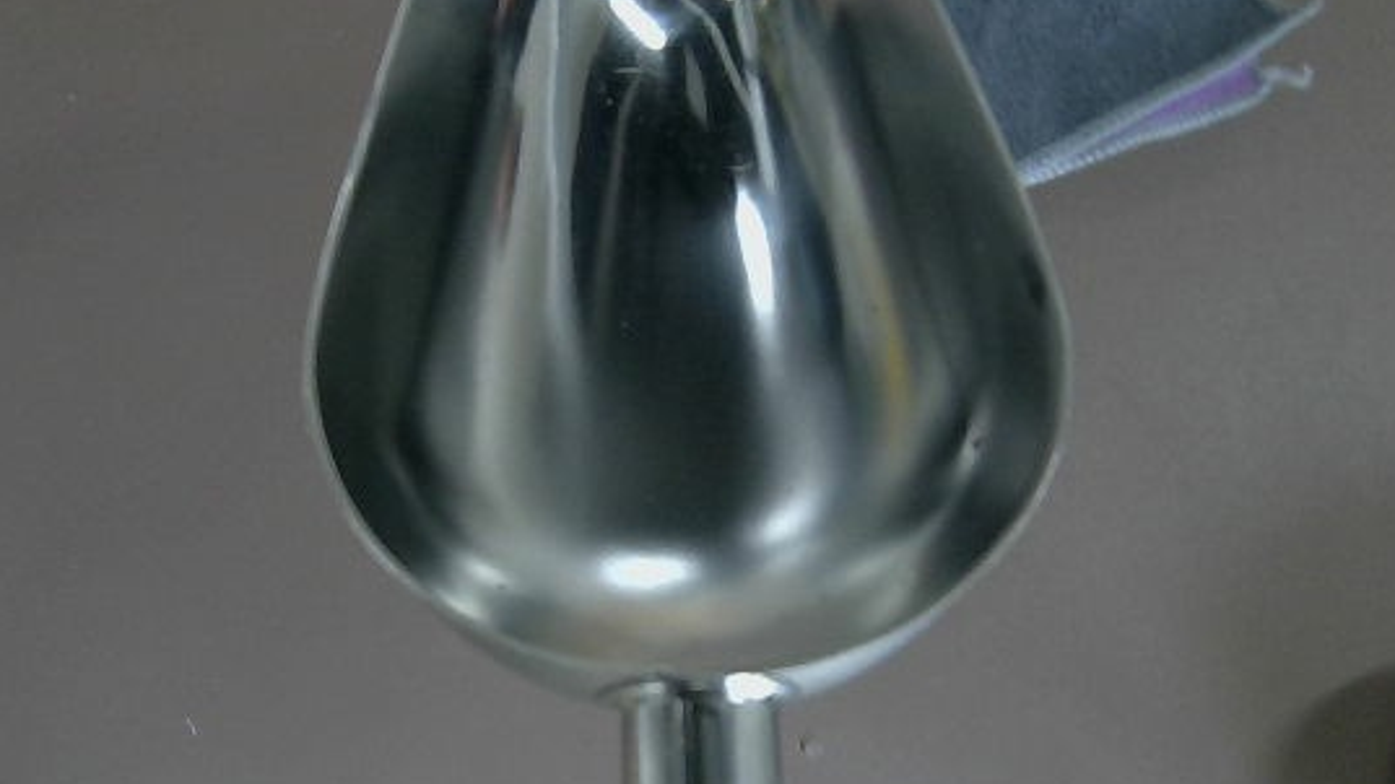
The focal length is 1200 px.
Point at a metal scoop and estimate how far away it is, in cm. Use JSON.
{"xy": [687, 351], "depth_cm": 13.7}
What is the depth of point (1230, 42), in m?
0.392
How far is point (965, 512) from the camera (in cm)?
14.8
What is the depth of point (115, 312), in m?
0.360
